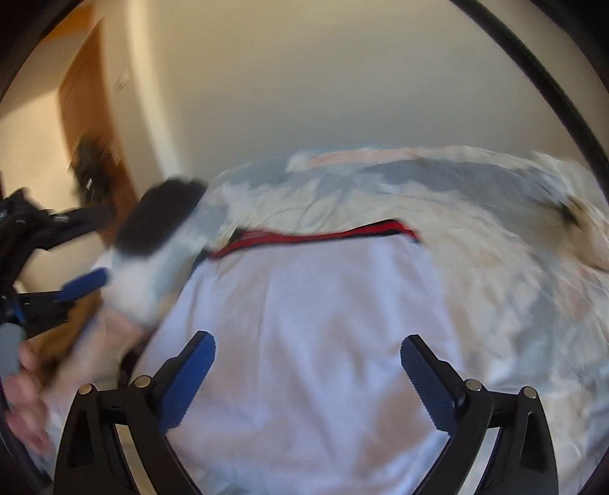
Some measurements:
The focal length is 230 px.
In the depth comparison of the spot at x=410, y=78 and the pale bedding at x=476, y=213, the closer one is the pale bedding at x=476, y=213.
Seen from the camera, the spot at x=461, y=327 lies at a depth of 18.1 centimetres.
The distance from the pale bedding at x=476, y=213 to the spot at x=410, y=78 is 55.8 centimetres.
Comparing how far the spot at x=481, y=144 and the spot at x=465, y=420 are from the camera, the farther is the spot at x=481, y=144.
Measured from the camera, the farther of the spot at x=421, y=192 and the spot at x=434, y=238 is the spot at x=421, y=192.
The spot at x=149, y=381 sits 6.3 centimetres from the camera.
A string stretched from the spot at x=461, y=327 to the spot at x=421, y=192 would measure 26.2 centimetres.
The 3D distance between the spot at x=465, y=420 and the spot at x=149, y=381 comes to 10.6 centimetres.
